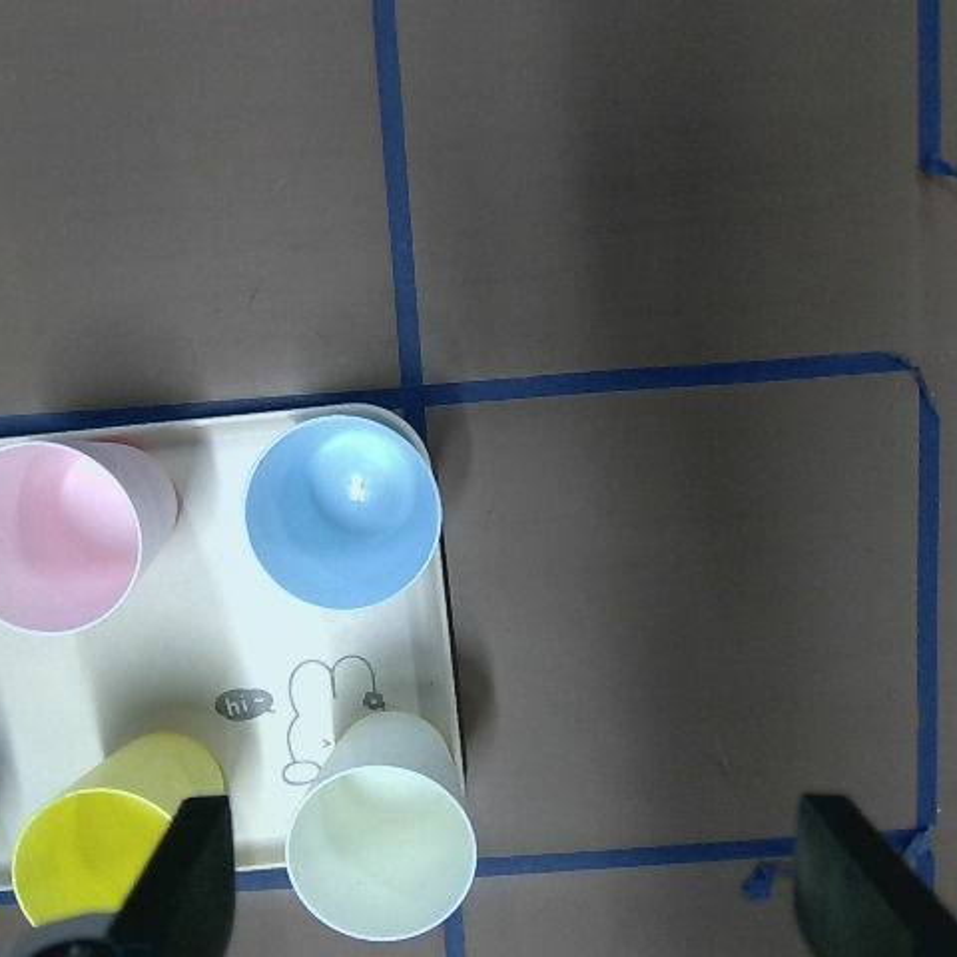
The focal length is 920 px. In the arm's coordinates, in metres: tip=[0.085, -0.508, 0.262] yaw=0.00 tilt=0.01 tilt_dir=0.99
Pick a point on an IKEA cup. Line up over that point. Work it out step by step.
IKEA cup: at (54, 523)
Where the gripper would land: (477, 542)
Offset right in the image ≈ -0.192 m
Offset up in the image ≈ 0.017 m
Image right, in the arm's axes = (cos(yaw), sin(yaw)) = (cos(0.00), sin(0.00)) = (1.000, 0.000)
Image up, in the arm's axes = (-sin(yaw), cos(yaw)) = (0.000, 1.000)
Move = offset right × image right + offset up × image up = -0.192 × (1.000, 0.000) + 0.017 × (0.000, 1.000) = (-0.192, 0.017) m
Target = tip + move = (0.085, -0.508) + (-0.192, 0.017) = (-0.107, -0.491) m
Distance to move = √((-0.192)² + 0.017²) = 0.193 m
Lined up before moving (within 0.02 m)? 0.193 ≥ 0.02, so no
